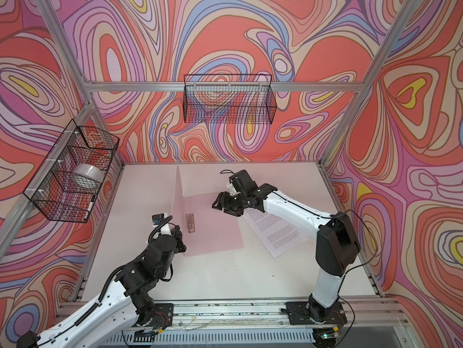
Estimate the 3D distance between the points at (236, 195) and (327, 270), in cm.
35.9
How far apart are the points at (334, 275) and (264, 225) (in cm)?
47.3
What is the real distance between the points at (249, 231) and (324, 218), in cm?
47.7
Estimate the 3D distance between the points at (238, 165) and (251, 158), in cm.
9.2
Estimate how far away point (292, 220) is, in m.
0.57
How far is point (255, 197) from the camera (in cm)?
65.0
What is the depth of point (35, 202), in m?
0.62
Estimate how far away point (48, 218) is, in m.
0.69
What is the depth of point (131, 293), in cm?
50.9
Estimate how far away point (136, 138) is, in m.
1.15
